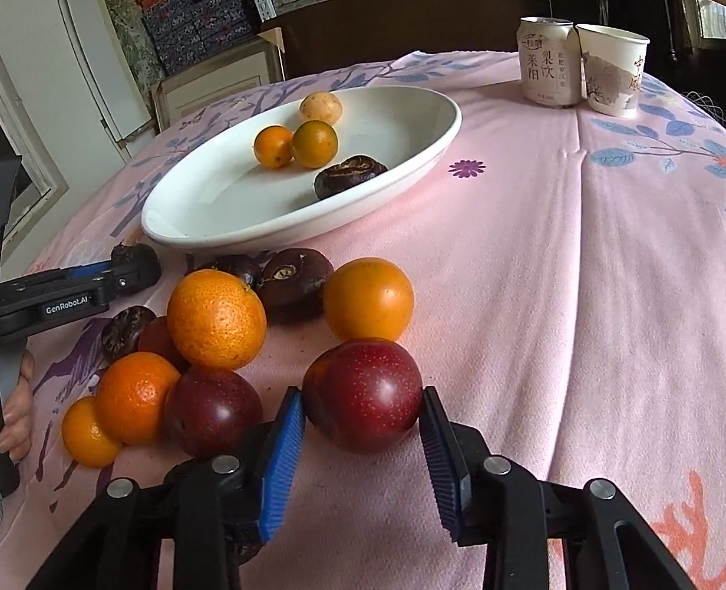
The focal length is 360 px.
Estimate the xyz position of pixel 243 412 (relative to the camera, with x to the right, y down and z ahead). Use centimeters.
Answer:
(-4.3, 4.3, 12.2)

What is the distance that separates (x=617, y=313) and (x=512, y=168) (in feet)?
0.436

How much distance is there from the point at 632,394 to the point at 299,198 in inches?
8.82

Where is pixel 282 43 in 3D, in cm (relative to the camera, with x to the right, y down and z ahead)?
(-27.0, -84.8, 99.1)

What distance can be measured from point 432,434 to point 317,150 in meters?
0.222

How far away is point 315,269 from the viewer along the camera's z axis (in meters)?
0.174

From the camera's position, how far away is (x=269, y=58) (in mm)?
1011

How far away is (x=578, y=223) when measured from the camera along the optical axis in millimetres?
173

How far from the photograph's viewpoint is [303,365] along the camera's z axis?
0.160 metres

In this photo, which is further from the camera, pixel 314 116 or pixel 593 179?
pixel 314 116

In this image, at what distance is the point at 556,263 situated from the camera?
0.160 meters

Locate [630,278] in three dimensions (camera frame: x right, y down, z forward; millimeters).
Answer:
(128, -9, 139)

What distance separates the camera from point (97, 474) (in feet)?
0.454

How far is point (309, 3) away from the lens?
926 mm

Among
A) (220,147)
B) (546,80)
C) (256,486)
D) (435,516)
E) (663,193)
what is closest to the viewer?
(256,486)

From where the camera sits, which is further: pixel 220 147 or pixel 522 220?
pixel 220 147

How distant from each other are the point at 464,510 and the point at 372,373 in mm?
51

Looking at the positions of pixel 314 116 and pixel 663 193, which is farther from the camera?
pixel 314 116

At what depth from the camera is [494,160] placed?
23.6 centimetres

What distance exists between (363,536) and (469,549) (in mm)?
35

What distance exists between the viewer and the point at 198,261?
0.237 meters

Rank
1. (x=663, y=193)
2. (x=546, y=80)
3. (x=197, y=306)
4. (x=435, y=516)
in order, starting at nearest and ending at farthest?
(x=435, y=516) → (x=197, y=306) → (x=663, y=193) → (x=546, y=80)

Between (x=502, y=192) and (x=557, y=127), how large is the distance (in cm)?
12.0
